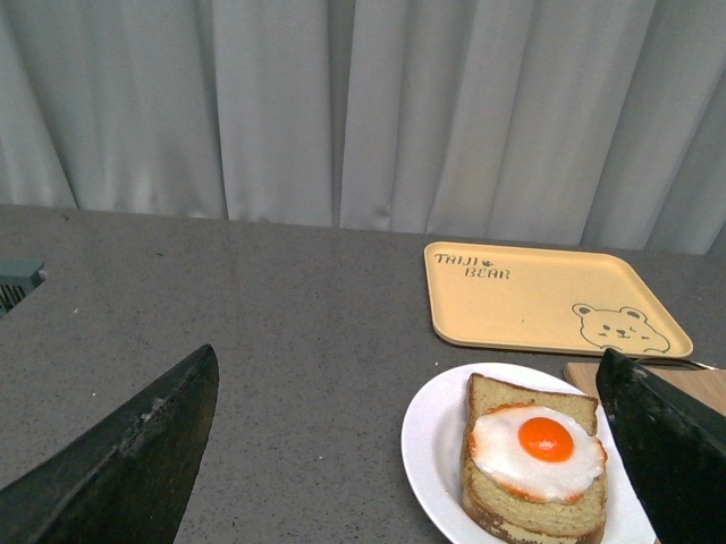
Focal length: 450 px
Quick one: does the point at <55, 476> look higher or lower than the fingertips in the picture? Lower
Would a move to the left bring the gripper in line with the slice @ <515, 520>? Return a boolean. False
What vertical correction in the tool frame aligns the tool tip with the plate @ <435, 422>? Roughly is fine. 0.24 m down
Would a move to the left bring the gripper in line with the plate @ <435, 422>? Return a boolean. False
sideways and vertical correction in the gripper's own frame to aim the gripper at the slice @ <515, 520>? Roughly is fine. 0.09 m right / 0.22 m down
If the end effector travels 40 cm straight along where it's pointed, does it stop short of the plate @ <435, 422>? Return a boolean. False
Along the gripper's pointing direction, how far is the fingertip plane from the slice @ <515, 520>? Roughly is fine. 0.10 m
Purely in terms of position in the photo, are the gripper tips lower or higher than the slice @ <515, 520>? Higher
